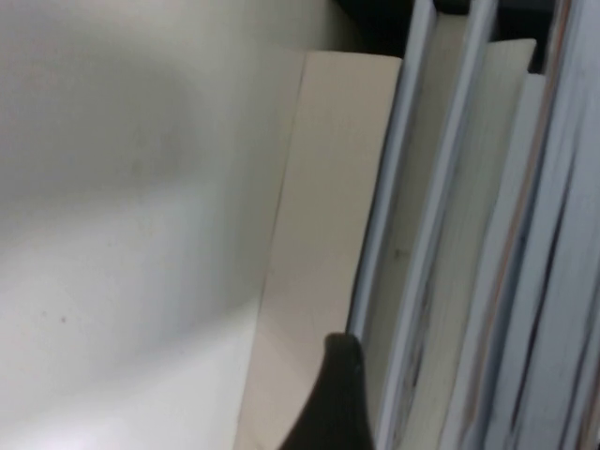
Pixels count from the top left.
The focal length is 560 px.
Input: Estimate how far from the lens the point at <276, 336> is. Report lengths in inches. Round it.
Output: 9 in
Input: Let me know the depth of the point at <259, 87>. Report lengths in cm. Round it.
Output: 19 cm
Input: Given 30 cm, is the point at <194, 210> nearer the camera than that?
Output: Yep
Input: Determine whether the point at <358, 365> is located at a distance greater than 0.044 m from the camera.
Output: Yep
